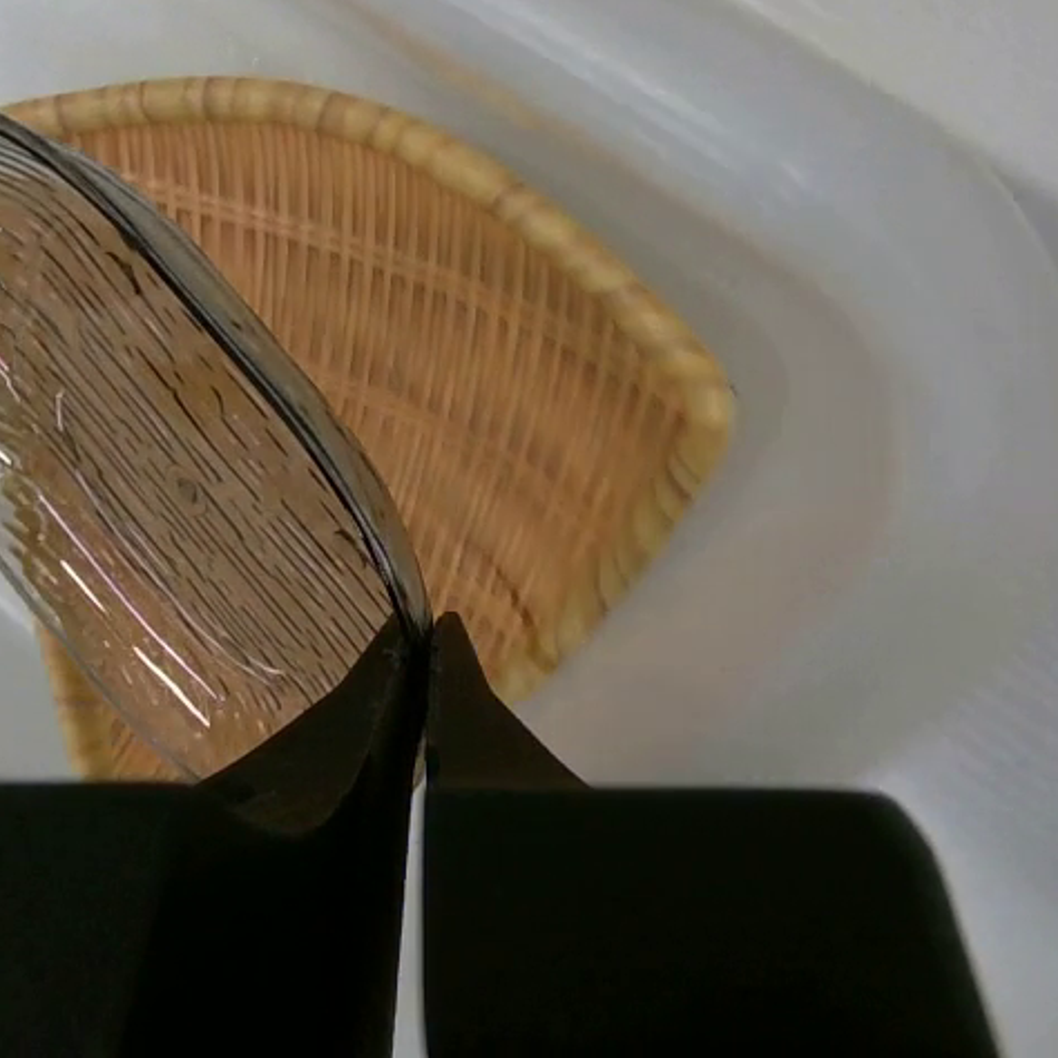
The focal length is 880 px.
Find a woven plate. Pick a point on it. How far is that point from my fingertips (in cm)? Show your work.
Where the fingertips would meet: pixel (427, 628), depth ≈ 14.9 cm
Woven plate: pixel (539, 411), depth ≈ 20.3 cm
Forward = object depth − fingertip depth = 20.3 − 14.9 = 5.4 cm
Right of the fingertips ≈ 2.4 cm
Down from the fingertips ≈ -4.3 cm
Distance = √(forward² + right² + down²) = √(5.4² + 2.4² + (-4.3)²) = 7.3 cm
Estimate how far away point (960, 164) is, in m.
0.18
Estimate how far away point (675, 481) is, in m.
0.19
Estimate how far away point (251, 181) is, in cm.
22.3
